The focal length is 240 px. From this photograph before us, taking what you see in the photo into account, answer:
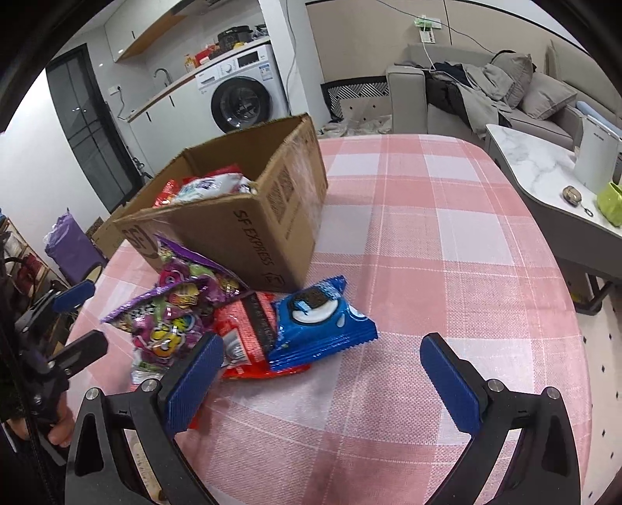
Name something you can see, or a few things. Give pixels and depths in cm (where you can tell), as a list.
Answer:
- blue Oreo pack (322, 322): 14.8 cm
- marble side table (544, 170)

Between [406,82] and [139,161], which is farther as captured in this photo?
[139,161]

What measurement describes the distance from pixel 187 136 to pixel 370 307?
9.072ft

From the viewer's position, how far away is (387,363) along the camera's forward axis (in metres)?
0.162

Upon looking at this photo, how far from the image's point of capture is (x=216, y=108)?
166.7 centimetres

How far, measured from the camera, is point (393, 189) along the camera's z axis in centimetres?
29.8

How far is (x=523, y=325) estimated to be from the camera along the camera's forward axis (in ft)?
0.485

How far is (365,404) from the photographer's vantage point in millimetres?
146

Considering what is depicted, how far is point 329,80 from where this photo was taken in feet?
6.571

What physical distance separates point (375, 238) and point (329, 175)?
166 mm

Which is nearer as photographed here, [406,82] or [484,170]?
[484,170]

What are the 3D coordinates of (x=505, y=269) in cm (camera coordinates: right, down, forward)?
(18.1, 0.1, 18.6)

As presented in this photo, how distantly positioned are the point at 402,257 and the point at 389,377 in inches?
4.57

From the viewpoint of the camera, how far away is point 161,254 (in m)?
0.166

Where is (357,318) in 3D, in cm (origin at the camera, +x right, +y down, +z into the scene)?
(2.2, 3.2, 14.8)

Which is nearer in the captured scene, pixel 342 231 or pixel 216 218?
pixel 216 218

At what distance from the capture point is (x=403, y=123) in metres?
1.199

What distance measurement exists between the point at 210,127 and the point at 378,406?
2.594 meters
